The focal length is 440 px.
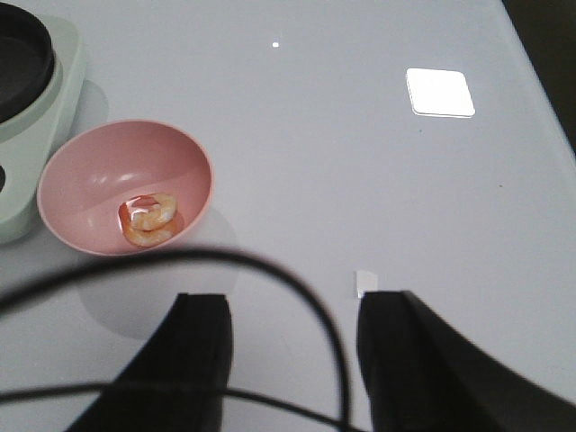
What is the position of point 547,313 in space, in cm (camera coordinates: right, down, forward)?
(22.8, 9.4, 38.9)

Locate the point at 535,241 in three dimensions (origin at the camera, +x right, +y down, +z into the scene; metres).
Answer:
(0.241, 0.035, 0.430)

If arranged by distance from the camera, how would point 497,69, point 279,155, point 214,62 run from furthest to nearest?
point 497,69 > point 214,62 > point 279,155

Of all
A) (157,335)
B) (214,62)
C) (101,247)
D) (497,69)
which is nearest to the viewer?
(157,335)

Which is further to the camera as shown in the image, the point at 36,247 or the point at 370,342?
the point at 36,247

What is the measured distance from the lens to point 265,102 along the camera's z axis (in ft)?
1.65

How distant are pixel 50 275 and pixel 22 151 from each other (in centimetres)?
10.4

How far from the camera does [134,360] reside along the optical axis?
81 mm

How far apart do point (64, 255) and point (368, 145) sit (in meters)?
0.32

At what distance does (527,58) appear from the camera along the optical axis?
0.59m

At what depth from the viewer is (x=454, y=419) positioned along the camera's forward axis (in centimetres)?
7.2

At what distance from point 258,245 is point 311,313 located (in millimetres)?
78

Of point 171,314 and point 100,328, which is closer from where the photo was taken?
point 171,314

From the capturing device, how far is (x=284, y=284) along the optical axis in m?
0.38

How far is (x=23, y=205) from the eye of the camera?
1.106 ft

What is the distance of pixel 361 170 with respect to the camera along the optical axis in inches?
18.14

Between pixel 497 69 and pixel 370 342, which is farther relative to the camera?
pixel 497 69

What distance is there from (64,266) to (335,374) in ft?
0.79

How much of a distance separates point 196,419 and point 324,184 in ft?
1.25

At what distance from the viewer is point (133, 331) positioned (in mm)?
352

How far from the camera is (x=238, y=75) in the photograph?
0.52 meters

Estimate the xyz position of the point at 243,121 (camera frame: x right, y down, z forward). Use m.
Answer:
(-0.046, -0.091, 0.483)

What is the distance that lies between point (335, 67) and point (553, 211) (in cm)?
28.9
